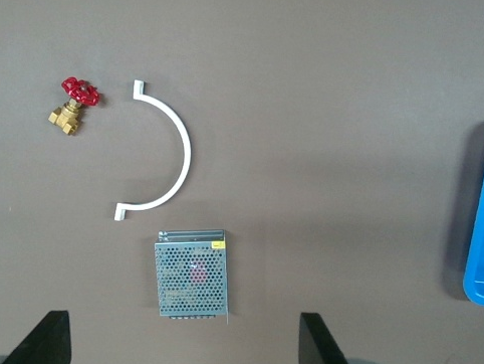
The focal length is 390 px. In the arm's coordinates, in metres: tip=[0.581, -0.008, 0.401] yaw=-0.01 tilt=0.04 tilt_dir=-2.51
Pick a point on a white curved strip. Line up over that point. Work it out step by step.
White curved strip: at (138, 92)
Where the gripper would land: (211, 198)
Offset right in the image ≈ -0.097 m
Offset up in the image ≈ 0.151 m
Image right, in the arm's axes = (cos(yaw), sin(yaw)) = (cos(-0.01), sin(-0.01)) = (1.000, -0.010)
Image up, in the arm's axes = (-sin(yaw), cos(yaw)) = (0.010, 1.000)
Move = offset right × image right + offset up × image up = -0.097 × (1.000, -0.010) + 0.151 × (0.010, 1.000) = (-0.095, 0.152) m
Target = tip + move = (0.581, -0.008) + (-0.095, 0.152) = (0.486, 0.144) m
Length of the move = √((-0.095)² + 0.152²) = 0.179 m
Lined up to begin with (within 0.02 m)? 0.179 ≥ 0.02, so no
